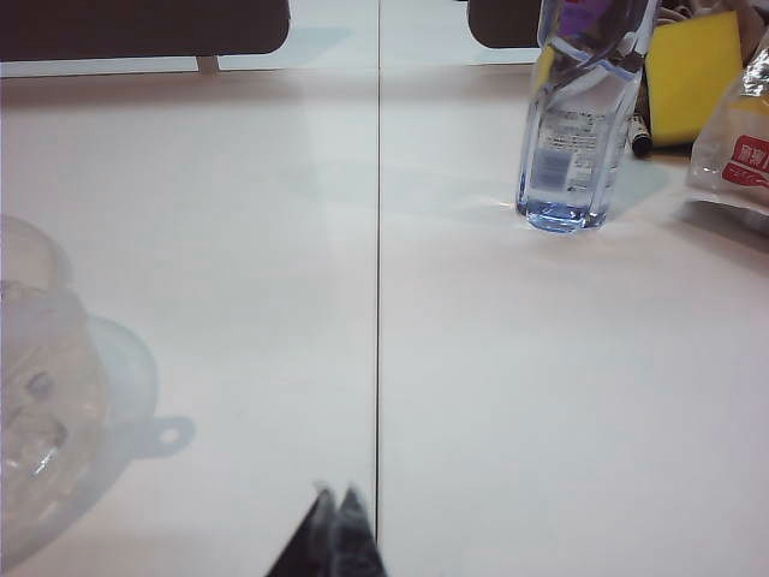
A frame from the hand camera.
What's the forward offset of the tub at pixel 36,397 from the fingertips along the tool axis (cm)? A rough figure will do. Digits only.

9

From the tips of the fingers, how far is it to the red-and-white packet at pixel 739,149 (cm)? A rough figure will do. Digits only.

35

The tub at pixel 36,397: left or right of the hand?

left

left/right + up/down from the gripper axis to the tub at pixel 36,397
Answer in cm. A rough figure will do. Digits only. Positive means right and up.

[-13, -6]

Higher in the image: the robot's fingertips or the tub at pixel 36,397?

the tub at pixel 36,397

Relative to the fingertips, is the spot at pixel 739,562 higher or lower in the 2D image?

lower

